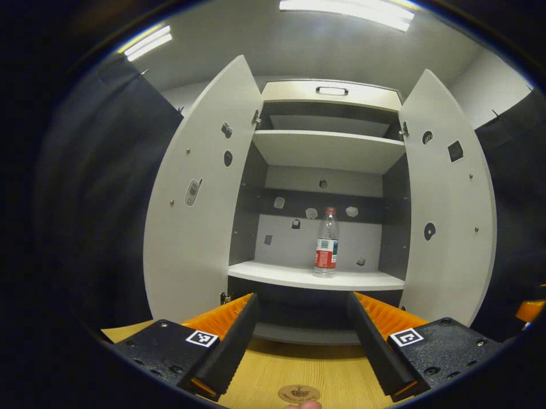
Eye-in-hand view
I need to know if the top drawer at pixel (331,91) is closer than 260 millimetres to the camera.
no

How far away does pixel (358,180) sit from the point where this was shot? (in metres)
0.688 metres

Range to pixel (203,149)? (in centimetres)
31.9 centimetres

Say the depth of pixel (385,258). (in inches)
21.3 inches

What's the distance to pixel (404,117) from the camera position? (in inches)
15.3 inches

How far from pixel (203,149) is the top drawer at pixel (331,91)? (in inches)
19.7 inches

